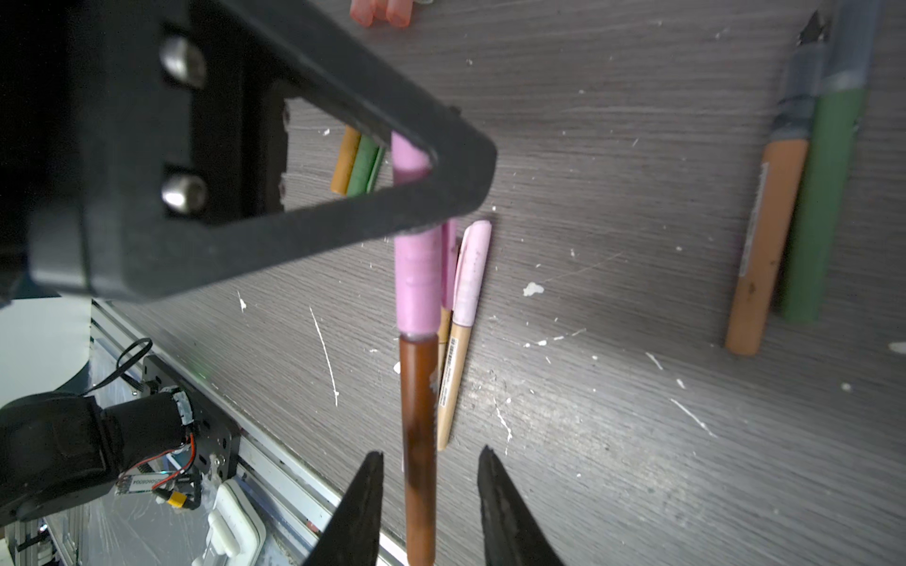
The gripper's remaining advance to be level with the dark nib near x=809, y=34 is 8.3 cm.
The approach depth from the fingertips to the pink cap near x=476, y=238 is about 11.0 cm.
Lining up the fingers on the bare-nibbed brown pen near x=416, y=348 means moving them 0.3 cm left and 3.8 cm up.
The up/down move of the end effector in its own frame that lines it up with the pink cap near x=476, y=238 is 2.9 cm up.
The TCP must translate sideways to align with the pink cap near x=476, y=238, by 2.6 cm right.
